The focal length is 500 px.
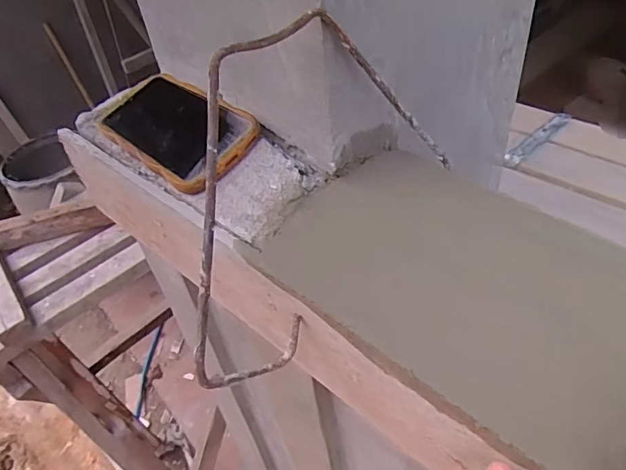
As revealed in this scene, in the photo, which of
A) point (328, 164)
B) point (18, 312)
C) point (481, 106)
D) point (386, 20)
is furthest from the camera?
point (18, 312)

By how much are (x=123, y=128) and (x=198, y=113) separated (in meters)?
0.068

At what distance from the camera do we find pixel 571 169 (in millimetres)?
869

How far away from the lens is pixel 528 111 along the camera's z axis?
982 mm

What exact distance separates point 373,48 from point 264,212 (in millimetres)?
131

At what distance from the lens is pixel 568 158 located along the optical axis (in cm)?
88.6

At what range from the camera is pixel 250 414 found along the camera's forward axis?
75.9cm

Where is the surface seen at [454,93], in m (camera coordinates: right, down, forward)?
(0.120, -0.119, 0.419)

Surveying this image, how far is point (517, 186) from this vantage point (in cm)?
83.4

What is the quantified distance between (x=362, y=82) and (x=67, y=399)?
90.6 cm

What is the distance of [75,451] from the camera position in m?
2.088

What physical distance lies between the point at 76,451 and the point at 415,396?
224.7 cm

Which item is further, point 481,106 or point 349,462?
point 349,462

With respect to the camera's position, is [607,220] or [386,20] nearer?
[386,20]

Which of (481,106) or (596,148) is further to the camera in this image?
(596,148)

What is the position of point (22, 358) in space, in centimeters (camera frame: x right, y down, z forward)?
(-51.9, 22.1, 89.2)

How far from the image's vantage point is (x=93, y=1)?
226.0 cm

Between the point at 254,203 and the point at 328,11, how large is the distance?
137 mm

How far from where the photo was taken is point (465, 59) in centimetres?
40.7

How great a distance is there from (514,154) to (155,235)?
2.267 ft

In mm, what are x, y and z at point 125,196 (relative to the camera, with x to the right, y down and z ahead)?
(-164, -34, 434)

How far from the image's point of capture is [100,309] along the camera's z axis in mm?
2377

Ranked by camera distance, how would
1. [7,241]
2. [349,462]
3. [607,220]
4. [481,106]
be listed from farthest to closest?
1. [7,241]
2. [607,220]
3. [349,462]
4. [481,106]
